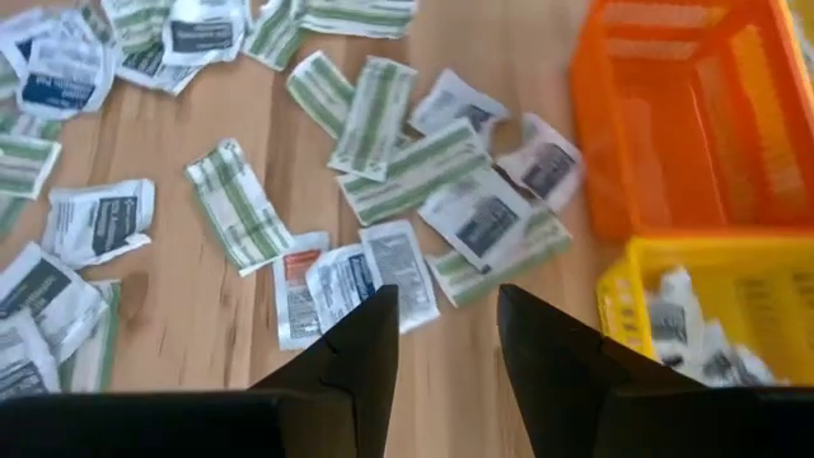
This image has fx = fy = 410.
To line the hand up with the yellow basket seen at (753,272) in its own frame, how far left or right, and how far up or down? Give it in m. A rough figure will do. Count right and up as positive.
+0.18, -0.05

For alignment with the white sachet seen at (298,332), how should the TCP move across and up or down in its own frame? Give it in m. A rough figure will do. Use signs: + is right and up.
-0.07, -0.07

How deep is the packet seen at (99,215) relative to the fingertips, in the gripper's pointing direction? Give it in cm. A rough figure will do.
12

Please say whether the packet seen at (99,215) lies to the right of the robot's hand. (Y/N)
N

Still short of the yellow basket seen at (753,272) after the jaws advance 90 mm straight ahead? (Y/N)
Y

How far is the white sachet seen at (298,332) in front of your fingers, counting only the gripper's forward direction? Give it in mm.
92

